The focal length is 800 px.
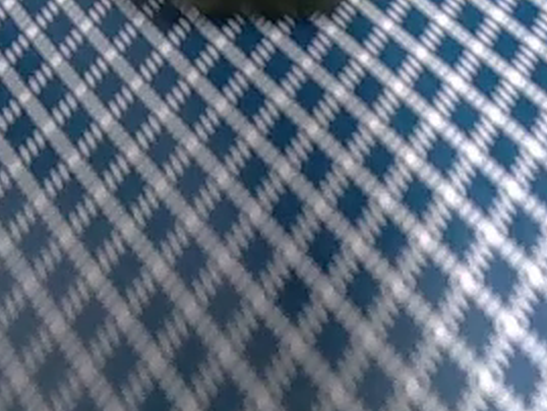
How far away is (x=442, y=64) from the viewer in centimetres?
5.7

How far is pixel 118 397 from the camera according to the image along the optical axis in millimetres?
48

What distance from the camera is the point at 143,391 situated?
0.048m

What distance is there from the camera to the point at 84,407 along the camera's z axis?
0.048m

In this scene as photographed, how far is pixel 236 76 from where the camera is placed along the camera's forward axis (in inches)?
2.30

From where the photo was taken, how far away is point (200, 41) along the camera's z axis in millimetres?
61

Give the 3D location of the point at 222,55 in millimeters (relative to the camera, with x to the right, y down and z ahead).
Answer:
(-4, -11, 60)

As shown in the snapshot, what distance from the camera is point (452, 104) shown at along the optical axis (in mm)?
55

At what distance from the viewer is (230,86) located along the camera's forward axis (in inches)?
2.29

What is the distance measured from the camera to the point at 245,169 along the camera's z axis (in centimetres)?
5.4

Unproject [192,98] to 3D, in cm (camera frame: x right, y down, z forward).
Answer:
(-0.6, -0.8, 5.8)
